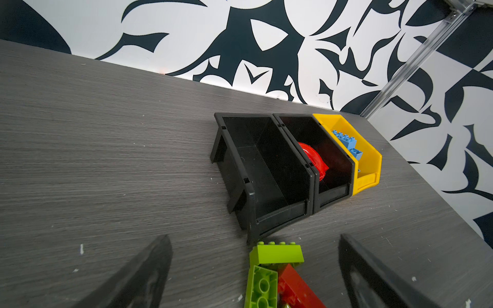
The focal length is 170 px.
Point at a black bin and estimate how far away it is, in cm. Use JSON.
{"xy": [267, 174], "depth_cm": 33.7}
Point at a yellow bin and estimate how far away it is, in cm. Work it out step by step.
Pixel: (367, 177)
Edges: (337, 114), (372, 186)
Apparent size = √((372 - 337)² + (186 - 114)²) = 80 px
Physical size ≈ 18.8 cm
Depth = focal length · physical size / apparent size = 170 · 18.8 / 80 = 40.0 cm
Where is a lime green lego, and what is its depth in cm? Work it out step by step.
Pixel: (261, 296)
Edges: (247, 286), (277, 287)
Apparent size = √((277 - 247)² + (287 - 286)²) = 30 px
Physical size ≈ 3.6 cm
Depth = focal length · physical size / apparent size = 170 · 3.6 / 30 = 20.4 cm
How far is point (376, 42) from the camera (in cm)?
59.7
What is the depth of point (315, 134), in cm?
39.2
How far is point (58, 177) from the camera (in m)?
0.214
